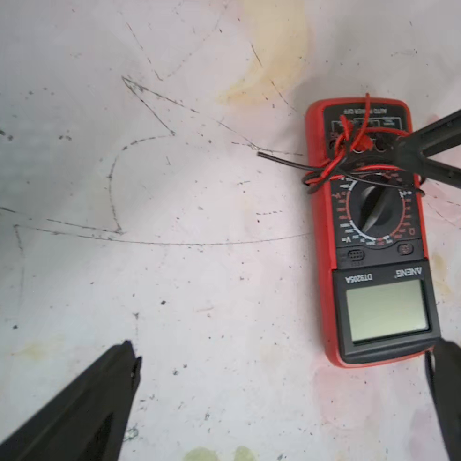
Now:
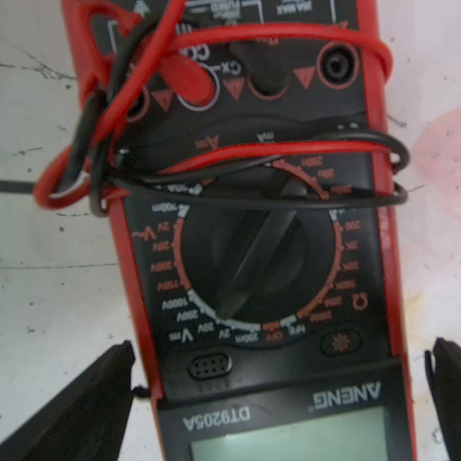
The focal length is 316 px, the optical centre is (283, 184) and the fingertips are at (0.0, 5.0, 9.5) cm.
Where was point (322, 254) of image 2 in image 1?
[399, 210]
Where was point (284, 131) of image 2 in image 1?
[385, 163]
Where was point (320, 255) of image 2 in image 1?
[398, 210]
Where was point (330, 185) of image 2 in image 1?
[401, 183]
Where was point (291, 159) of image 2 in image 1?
[388, 173]
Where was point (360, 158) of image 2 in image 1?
[410, 175]
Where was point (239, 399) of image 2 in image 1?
[367, 270]
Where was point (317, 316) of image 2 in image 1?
[396, 236]
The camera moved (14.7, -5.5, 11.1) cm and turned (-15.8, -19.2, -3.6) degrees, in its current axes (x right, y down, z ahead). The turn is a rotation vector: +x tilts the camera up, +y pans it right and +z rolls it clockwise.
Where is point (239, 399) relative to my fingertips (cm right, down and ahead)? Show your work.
Same point in image 1: (367, 270)
Lens distortion: small
Corrected for the turn = (367, 270) rotated by (15.8, 19.2, 3.6) degrees = (487, 196)
Parallax in x = 487 − 239 = 248 px
Pixels from centre = 487 − 283 = 204 px
Depth = (focal length × move right − pixels from centre × move ahead) / parallax = (316 × 14.7 − 204 × 11.1) / 248 = (4645.2 − 2264.4) / 248 = 2380.8 / 248 = 9.6 cm
Right of the camera ≈ -1.3 cm
Down from the camera ≈ 6.2 cm
From the fingertips = (right, down, depth) − fingertips = (-1.3, 6.2, 9.6) − (0.0, 5.0, 9.5) = (-1.3, 1.2, 0.1) cm
Between the fingers? maybe
